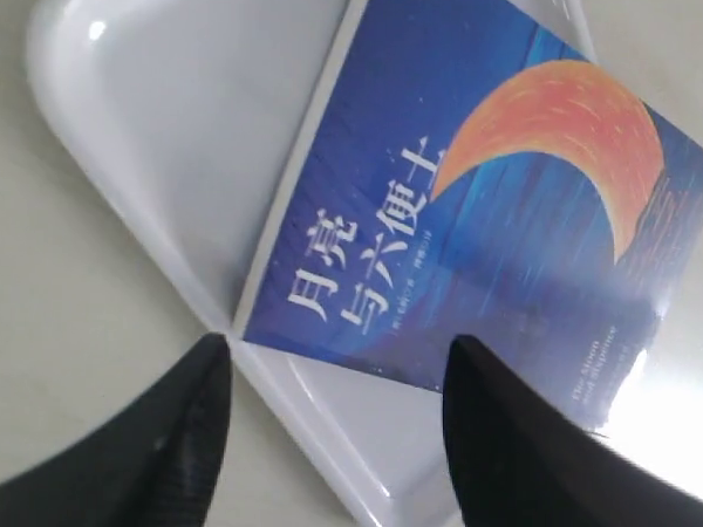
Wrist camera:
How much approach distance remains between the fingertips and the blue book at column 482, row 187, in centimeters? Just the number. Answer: 11.6
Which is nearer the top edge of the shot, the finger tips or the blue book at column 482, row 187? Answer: the blue book at column 482, row 187
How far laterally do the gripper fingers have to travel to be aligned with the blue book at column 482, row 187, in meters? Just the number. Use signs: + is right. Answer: 0.055
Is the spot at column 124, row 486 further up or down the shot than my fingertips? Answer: down
